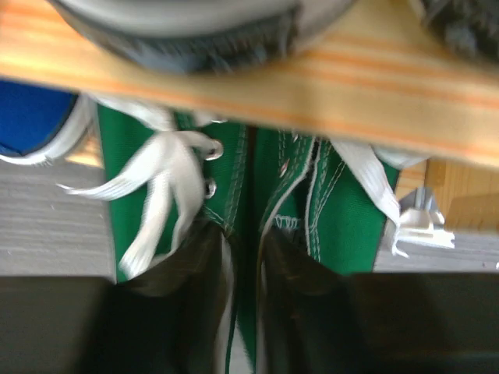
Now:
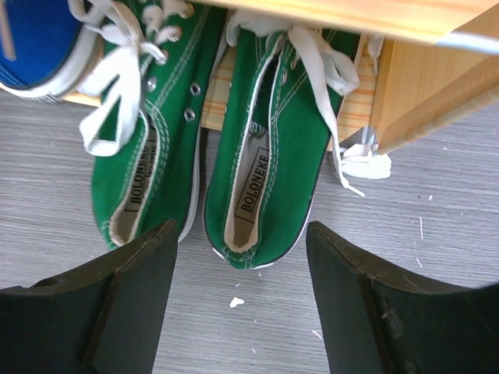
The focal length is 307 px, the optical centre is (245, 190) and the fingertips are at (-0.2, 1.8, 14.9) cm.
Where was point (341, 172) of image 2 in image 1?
[393, 243]
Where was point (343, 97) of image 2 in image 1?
[401, 170]
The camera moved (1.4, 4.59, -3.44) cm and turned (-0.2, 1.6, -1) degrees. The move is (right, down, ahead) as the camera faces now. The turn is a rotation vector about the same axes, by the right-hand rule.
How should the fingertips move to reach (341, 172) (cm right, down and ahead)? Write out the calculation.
In image 1: (393, 243)
Lens distortion: small
Without the rotation = (393, 243) rotated by (0.2, -1.6, 1) degrees = (382, 244)
Disparity in y = 244 − 172 = 72 px
Pixels from centre = 244 − 190 = 54 px
Depth = (focal length × move down − pixels from centre × move ahead) ÷ disparity = (307 × 4.59 − 54 × (-3.44)) ÷ 72 = (1409.13 − (-185.76)) ÷ 72 = 1594.89 ÷ 72 = 22.2 cm
Right of the camera = (x − centre x) × depth ÷ focal length = (341 − 245) × 22.2 ÷ 307 = 6.9 cm
Down from the camera = (y − centre y) × depth ÷ focal length = (172 − 190) × 22.2 ÷ 307 = -1.3 cm
From the fingertips = (right, down, depth) − fingertips = (6.9, -1.3, 22.2) − (-0.2, 1.8, 14.9) = (7.1, -3.1, 7.3) cm
Would closing now pinch that exact spot? no
